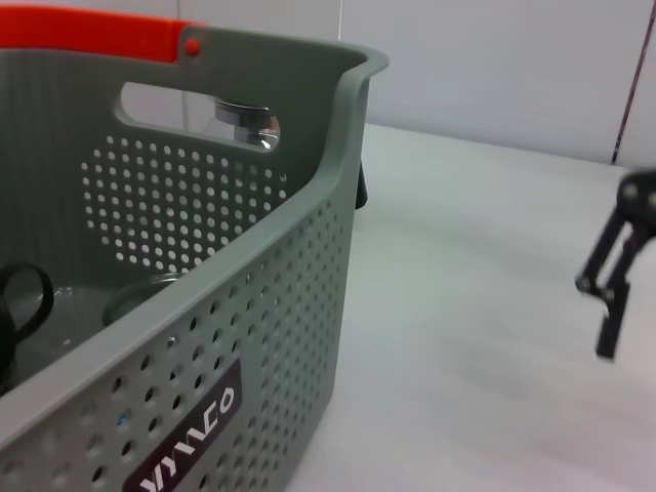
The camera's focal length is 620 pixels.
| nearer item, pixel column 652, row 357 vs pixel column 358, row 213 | pixel column 652, row 357 |
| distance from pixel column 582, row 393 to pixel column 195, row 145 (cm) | 28 |
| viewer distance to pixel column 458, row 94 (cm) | 86 |
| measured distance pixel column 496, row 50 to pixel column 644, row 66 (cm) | 18 |
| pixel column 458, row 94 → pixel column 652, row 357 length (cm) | 52 |
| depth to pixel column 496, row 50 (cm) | 82 |
